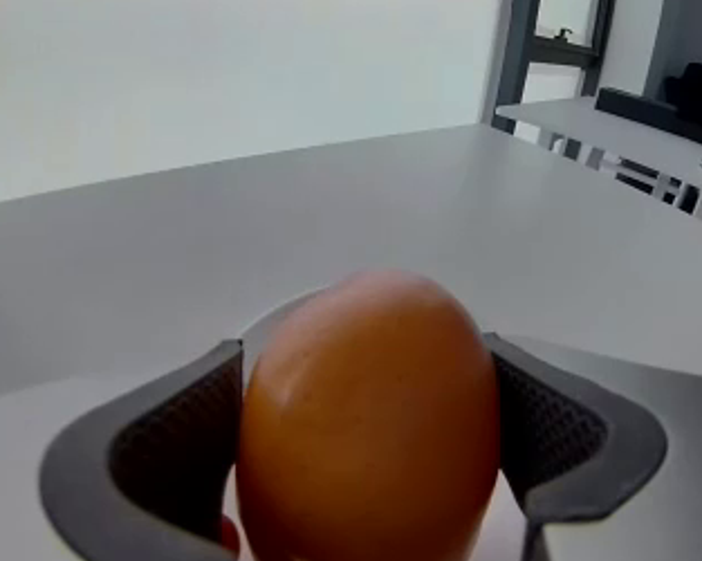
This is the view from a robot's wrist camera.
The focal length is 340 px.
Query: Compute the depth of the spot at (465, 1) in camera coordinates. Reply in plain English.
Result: The photo places the spot at (465, 1) at a depth of 76.4cm.
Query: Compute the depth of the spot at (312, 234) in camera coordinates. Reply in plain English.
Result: The photo places the spot at (312, 234) at a depth of 28.1cm.
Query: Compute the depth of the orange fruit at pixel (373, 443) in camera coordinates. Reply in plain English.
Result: The photo places the orange fruit at pixel (373, 443) at a depth of 6.2cm.
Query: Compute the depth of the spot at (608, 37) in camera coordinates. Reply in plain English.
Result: The photo places the spot at (608, 37) at a depth of 120.5cm.
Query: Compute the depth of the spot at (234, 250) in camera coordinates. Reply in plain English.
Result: The photo places the spot at (234, 250) at a depth of 26.0cm.
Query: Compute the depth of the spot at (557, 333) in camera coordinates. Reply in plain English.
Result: The photo places the spot at (557, 333) at a depth of 21.8cm.
